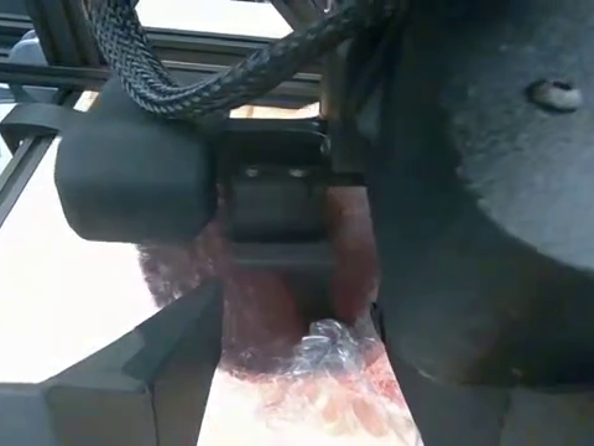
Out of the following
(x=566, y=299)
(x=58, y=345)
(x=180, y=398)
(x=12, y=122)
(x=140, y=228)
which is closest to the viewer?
(x=566, y=299)

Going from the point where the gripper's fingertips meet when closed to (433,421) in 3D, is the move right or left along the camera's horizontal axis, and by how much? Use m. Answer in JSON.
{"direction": "right", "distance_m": 0.026}

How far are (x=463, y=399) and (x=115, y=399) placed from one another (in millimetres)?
58

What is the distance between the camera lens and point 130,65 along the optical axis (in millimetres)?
88

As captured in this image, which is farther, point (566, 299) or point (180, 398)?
point (180, 398)

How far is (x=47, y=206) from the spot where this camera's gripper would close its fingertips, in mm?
173

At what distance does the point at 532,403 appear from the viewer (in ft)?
0.188

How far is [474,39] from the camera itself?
0.054m

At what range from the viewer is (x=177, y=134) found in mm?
89

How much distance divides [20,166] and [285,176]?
0.205 meters

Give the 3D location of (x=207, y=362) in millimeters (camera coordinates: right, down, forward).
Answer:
(-19, 30, 85)

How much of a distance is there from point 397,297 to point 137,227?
0.061 m

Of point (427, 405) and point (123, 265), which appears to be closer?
point (427, 405)

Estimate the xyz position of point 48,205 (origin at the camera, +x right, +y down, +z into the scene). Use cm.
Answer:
(-13.8, -1.0, 21.0)

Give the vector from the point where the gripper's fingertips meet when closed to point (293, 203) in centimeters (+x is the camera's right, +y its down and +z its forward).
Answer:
(-0.1, -2.4, 0.0)

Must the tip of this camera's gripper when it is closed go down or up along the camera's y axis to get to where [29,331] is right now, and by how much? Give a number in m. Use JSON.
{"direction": "down", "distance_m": 0.030}

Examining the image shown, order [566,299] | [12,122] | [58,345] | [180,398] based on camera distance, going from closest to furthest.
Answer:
[566,299] → [180,398] → [58,345] → [12,122]

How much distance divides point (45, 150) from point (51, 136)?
12 mm

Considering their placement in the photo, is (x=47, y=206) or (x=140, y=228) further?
(x=47, y=206)

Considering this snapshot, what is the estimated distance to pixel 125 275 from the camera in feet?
0.634

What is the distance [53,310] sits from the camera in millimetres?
176

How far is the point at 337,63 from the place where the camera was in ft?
0.312

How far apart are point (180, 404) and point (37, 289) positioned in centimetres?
15.4

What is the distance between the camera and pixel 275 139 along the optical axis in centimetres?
10.8

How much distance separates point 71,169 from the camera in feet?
0.279

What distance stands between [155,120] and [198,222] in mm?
25

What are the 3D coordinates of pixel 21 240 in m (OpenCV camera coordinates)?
(-0.142, 0.009, 0.194)
